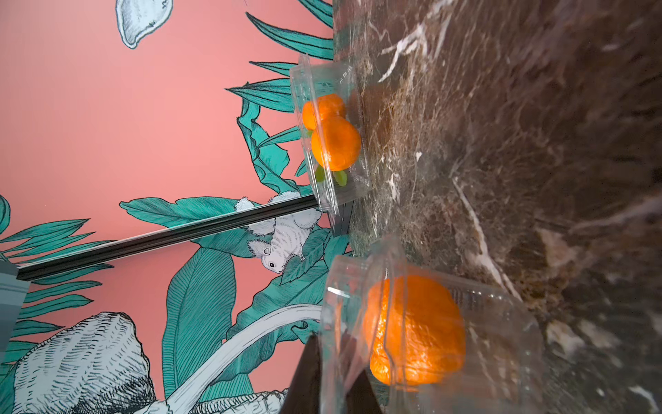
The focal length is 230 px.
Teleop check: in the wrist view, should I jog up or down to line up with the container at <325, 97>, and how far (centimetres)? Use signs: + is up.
8
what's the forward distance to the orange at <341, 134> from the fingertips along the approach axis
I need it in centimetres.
22
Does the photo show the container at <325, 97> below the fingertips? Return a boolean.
False
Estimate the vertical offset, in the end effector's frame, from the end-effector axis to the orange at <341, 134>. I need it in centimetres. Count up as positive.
4
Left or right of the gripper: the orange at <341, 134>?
right
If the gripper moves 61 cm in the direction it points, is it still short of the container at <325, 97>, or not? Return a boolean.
False
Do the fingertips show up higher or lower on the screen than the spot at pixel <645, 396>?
Higher
